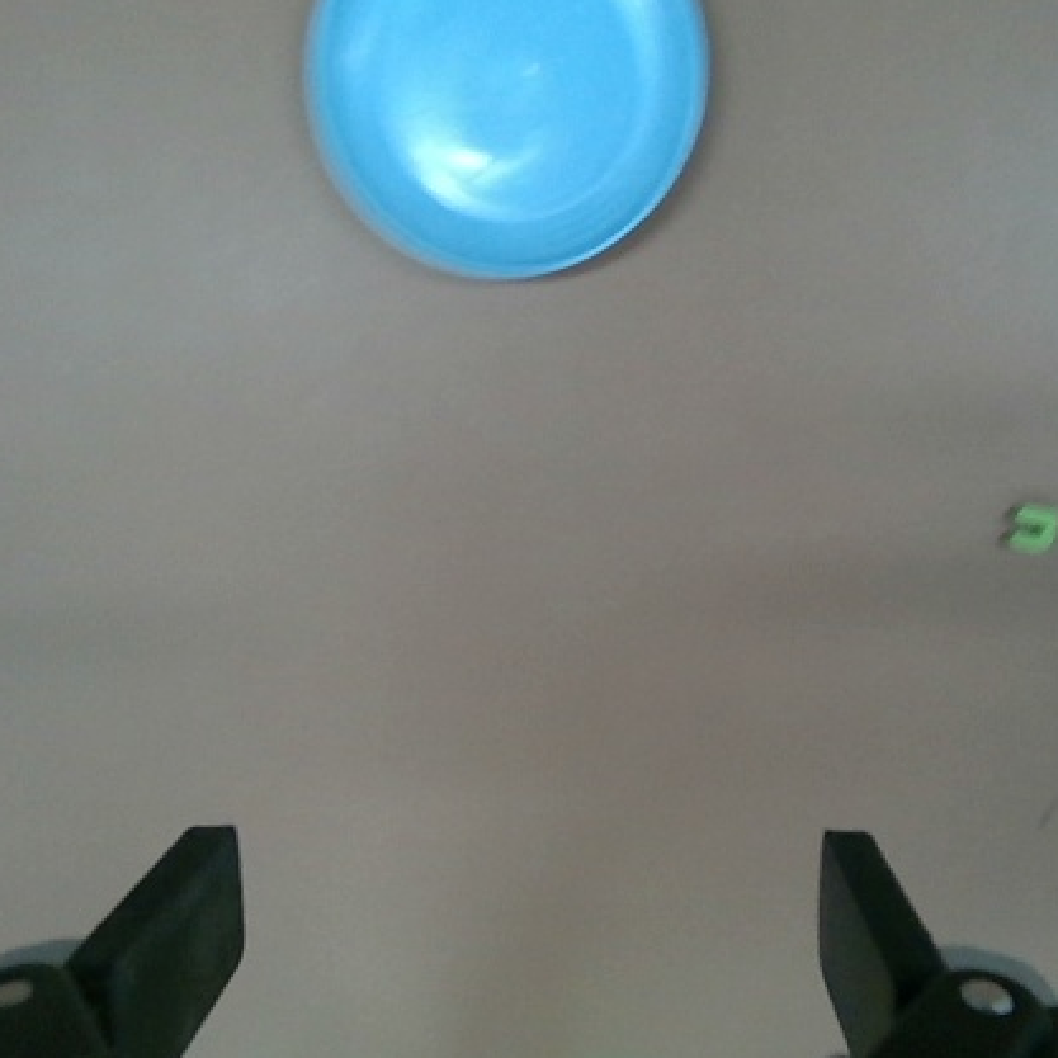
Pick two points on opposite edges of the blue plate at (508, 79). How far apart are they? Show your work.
Actual size ≈ 20.5 cm
Edge pixels: (305, 86), (709, 86)
Size in pixels = 709 − 305 = 404 px
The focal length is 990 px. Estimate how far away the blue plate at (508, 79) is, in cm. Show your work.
Depth = focal length × actual size / size in pixels = 990 × 20.5 / 404 = 50.2 cm
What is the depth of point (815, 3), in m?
0.507
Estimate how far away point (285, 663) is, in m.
0.588
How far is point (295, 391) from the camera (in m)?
0.556
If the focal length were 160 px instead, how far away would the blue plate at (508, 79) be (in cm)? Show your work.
Depth = focal length × actual size / size in pixels = 160 × 20.5 / 404 = 8.1 cm
